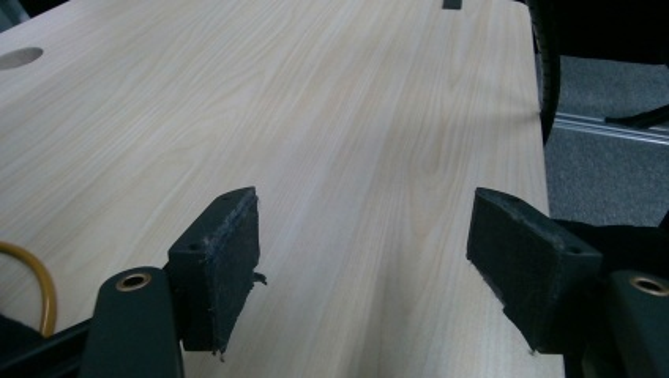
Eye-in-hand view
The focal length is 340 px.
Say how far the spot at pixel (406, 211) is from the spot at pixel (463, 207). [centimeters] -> 3.4 cm.
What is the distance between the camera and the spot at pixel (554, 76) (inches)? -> 10.1 in.
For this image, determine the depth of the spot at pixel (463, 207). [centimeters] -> 20.5 cm.
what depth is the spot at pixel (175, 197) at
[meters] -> 0.221 m.
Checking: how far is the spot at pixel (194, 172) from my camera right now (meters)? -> 0.236 m.
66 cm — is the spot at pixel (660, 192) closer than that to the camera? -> No.
